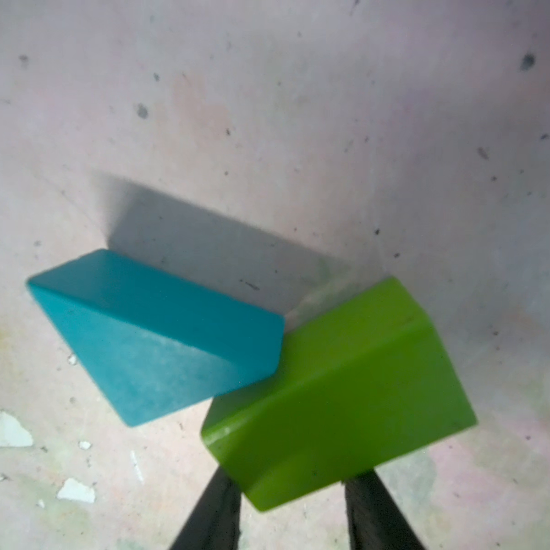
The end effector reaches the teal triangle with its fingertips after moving 3 centimetres left, 5 centimetres up and 1 centimetre back.
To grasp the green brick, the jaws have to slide right.
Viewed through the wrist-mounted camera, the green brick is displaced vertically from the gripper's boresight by 4 centimetres up.
